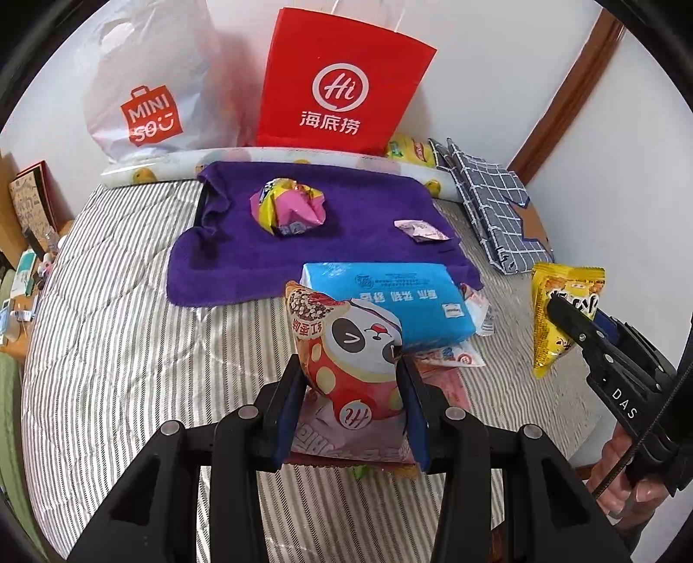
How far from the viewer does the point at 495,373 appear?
28.6 cm

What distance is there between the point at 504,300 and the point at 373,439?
14.56 inches

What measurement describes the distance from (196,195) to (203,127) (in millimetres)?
105

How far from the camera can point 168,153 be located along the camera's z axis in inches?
11.17

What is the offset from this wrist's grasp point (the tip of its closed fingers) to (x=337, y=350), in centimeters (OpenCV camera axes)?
(-0.5, -1.4, -3.1)

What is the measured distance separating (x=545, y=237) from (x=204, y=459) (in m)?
0.70

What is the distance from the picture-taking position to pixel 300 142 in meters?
0.38

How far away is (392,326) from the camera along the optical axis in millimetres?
110

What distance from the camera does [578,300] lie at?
13.9cm

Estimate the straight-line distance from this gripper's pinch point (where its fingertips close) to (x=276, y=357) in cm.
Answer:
11.9

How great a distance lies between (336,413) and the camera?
0.09 meters

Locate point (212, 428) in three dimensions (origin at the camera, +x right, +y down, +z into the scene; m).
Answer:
(-0.045, 0.043, 0.069)

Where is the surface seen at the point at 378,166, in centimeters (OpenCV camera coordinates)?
(4.4, -21.2, 40.2)

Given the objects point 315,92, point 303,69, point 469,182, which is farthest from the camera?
point 469,182

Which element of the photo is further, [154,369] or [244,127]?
[244,127]

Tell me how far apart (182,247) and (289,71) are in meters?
0.29

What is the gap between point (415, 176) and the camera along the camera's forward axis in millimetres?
431

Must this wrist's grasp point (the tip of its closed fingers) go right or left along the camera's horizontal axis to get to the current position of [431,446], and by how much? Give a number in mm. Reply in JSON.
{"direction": "right", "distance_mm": 22}

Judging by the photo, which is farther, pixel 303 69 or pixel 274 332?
pixel 303 69

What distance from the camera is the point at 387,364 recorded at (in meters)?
0.10

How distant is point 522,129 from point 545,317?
666 millimetres

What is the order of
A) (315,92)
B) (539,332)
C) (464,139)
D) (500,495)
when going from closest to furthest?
1. (539,332)
2. (500,495)
3. (315,92)
4. (464,139)

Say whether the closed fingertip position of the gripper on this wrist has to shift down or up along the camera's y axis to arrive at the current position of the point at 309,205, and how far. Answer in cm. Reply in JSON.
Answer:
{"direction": "up", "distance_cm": 12.8}

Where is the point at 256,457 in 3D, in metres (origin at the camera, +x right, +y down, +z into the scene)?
(-0.026, 0.044, 0.060)

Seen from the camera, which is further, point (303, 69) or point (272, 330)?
point (303, 69)

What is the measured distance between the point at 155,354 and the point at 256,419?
19.0 centimetres

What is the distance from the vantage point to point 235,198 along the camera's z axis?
31.9 centimetres
